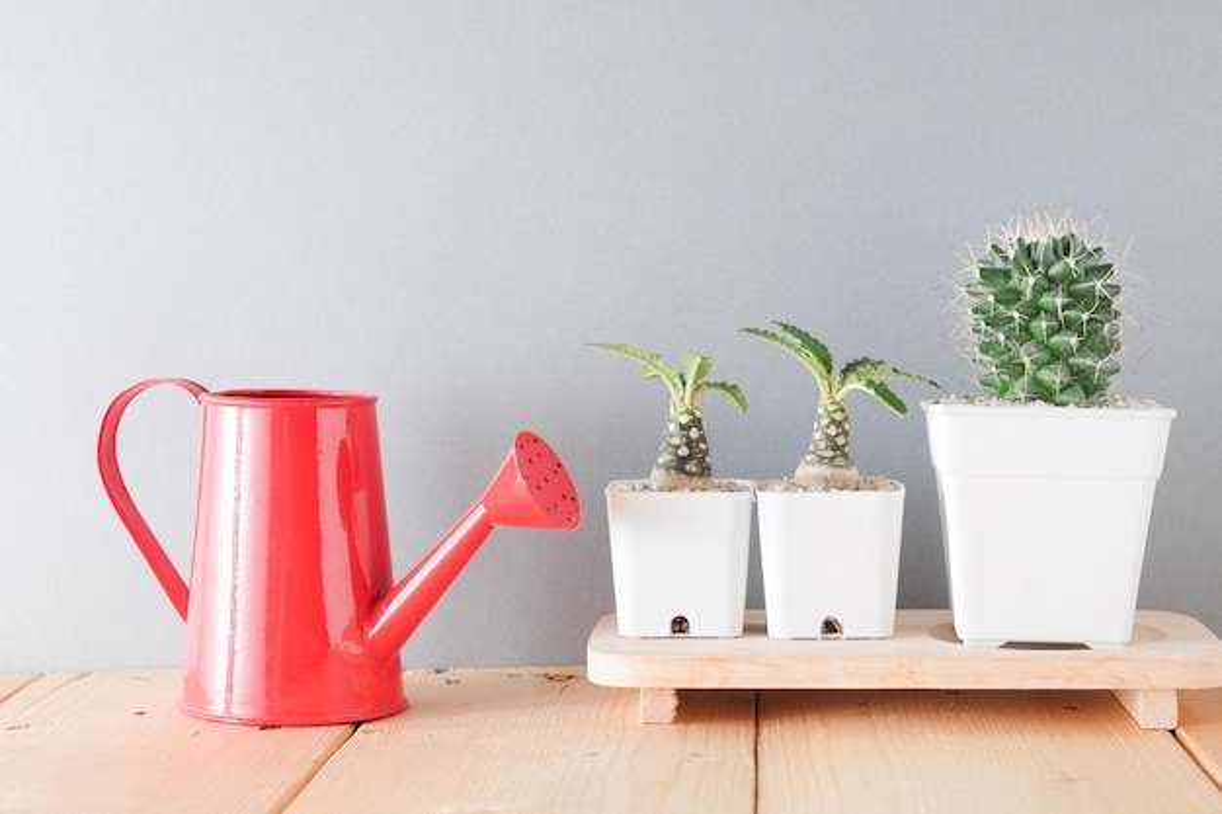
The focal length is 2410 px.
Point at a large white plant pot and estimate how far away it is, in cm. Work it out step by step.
Location: (1045, 518)
Opposite edges: (1039, 641), (1051, 407)
Apparent size = √((1051 - 1039)² + (641 - 407)²) = 234 px
Real size ≈ 9.2 cm
Distance = focal length · real size / apparent size = 2410 · 9.2 / 234 = 94.8 cm
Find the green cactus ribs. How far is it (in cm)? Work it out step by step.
Location: (1045, 315)
Opposite edges: (1035, 217), (1055, 403)
Apparent size = √((1055 - 1035)² + (403 - 217)²) = 187 px
Real size ≈ 7.3 cm
Distance = focal length · real size / apparent size = 2410 · 7.3 / 187 = 94.1 cm
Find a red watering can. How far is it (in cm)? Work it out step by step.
Location: (309, 555)
Opposite edges: (164, 586), (574, 492)
Apparent size = √((574 - 164)² + (586 - 492)²) = 421 px
Real size ≈ 16.6 cm
Distance = focal length · real size / apparent size = 2410 · 16.6 / 421 = 95.0 cm
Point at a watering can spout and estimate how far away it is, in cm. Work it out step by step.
Location: (500, 504)
Opposite edges: (367, 643), (559, 459)
Apparent size = √((559 - 367)² + (643 - 459)²) = 266 px
Real size ≈ 10.5 cm
Distance = focal length · real size / apparent size = 2410 · 10.5 / 266 = 95.1 cm
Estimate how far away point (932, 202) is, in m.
1.048
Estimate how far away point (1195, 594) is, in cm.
105.7
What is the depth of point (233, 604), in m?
0.951
